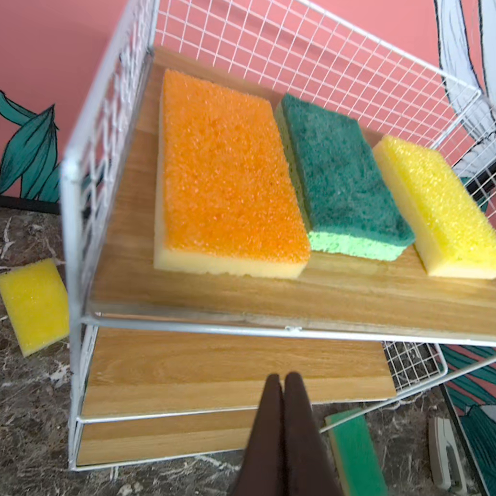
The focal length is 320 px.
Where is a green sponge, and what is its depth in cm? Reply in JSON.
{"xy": [353, 219], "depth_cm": 18.0}
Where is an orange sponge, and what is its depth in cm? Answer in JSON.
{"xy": [229, 223], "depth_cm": 14.2}
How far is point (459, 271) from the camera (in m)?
0.219
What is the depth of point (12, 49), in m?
0.399
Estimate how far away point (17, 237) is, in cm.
50.8
